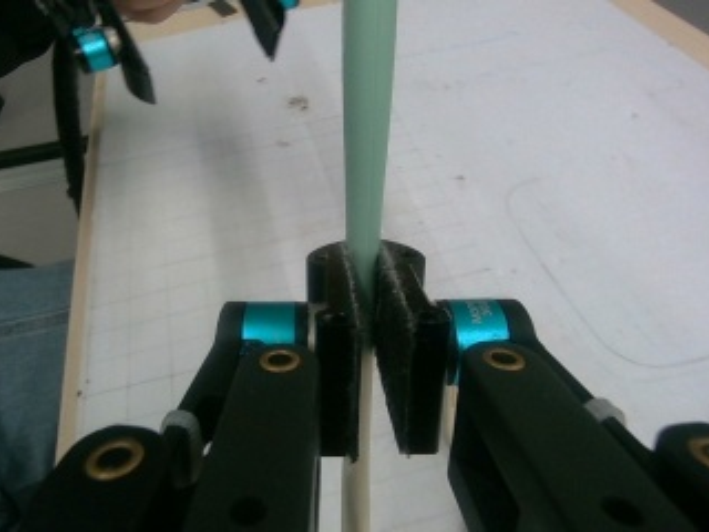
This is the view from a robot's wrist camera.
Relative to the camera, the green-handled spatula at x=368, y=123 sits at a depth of 3 in.
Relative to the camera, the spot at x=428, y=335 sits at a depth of 3 in.
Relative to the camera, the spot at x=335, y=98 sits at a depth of 16 in.
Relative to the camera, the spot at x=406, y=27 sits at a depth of 19 in.
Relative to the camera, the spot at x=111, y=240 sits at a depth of 12 in.
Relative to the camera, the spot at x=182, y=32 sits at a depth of 20 in.
